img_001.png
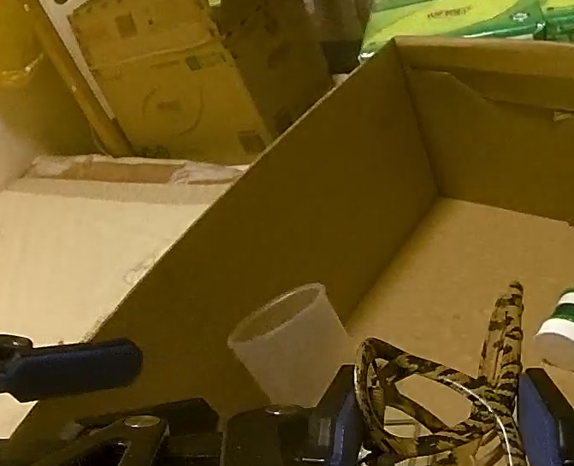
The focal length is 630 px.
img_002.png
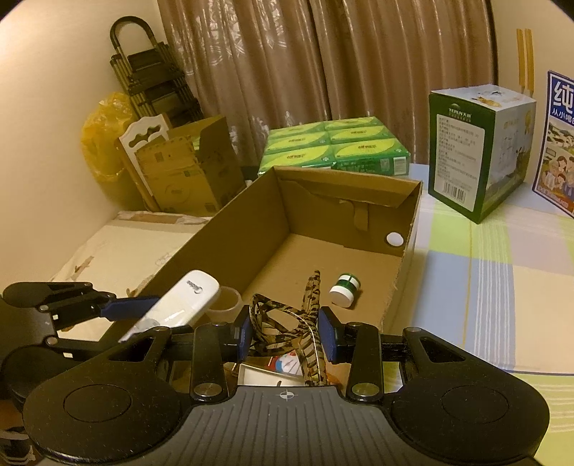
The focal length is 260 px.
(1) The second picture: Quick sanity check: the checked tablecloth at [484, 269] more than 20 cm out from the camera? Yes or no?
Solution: Yes
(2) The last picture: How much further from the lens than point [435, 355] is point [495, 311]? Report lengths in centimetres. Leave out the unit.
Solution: 18.8
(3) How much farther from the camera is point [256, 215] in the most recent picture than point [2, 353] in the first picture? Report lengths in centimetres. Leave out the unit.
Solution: 16.3
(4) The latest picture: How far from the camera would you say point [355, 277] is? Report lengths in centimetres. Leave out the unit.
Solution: 32.5
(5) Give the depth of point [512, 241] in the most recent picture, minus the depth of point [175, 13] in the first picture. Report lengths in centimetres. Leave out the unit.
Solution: -73.7
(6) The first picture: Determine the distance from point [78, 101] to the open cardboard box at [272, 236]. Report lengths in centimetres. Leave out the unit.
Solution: 115.0
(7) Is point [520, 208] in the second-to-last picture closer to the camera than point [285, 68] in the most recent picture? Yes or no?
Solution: Yes
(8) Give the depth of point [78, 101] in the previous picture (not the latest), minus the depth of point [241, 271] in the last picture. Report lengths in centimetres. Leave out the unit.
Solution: 97.9
